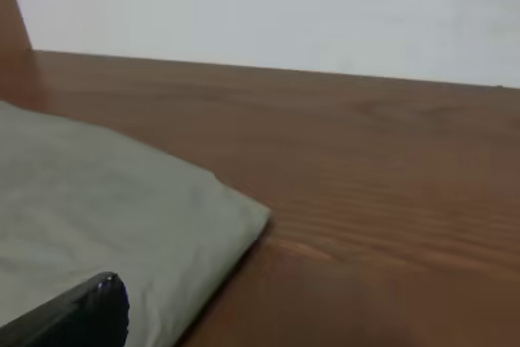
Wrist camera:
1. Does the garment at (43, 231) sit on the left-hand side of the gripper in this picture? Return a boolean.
true
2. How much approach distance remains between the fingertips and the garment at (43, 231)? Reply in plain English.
In the gripper's forward direction, the gap from the tips to the garment at (43, 231) measures 5.2 in.
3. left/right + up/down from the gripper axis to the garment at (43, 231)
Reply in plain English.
The alignment correction needed for the garment at (43, 231) in the gripper frame is 6.5 in left and 3.4 in down.
